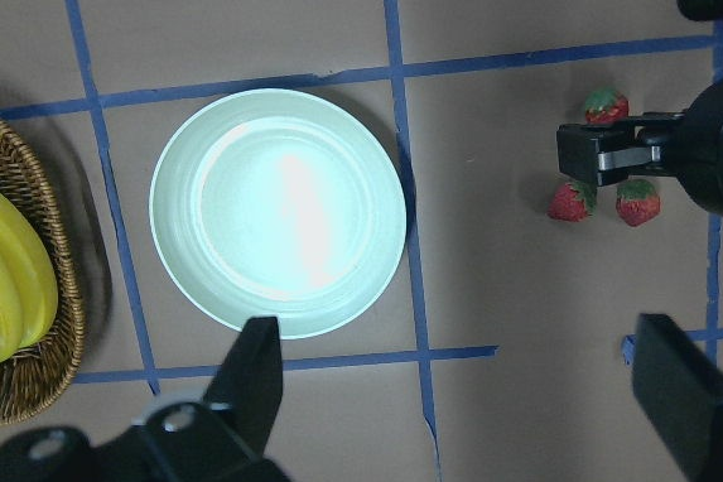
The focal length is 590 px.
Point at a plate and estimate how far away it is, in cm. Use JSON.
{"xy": [279, 213], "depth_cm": 46.4}
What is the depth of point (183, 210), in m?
0.458
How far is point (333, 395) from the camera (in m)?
0.508
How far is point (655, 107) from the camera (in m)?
0.442
